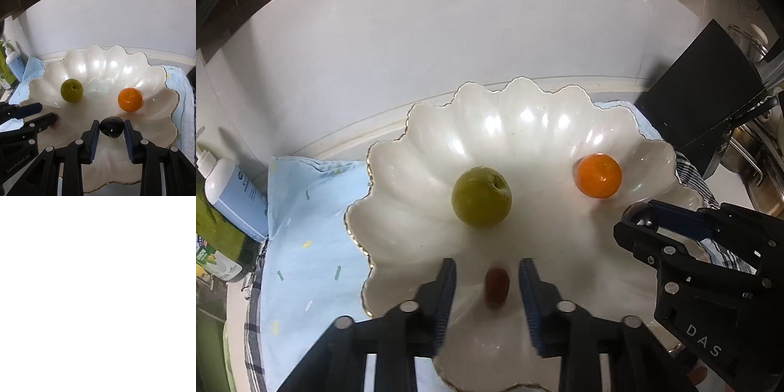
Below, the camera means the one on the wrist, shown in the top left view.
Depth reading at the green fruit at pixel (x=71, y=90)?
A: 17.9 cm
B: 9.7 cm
A
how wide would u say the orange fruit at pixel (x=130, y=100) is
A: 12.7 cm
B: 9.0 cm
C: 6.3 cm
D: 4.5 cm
D
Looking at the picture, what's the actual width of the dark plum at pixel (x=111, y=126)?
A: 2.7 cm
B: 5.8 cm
A
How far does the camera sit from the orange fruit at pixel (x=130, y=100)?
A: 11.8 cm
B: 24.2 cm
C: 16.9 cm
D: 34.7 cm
C
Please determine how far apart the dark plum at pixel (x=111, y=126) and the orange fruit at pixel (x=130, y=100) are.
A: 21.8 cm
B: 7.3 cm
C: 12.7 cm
B
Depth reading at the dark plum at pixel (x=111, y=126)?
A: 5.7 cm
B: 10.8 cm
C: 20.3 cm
B
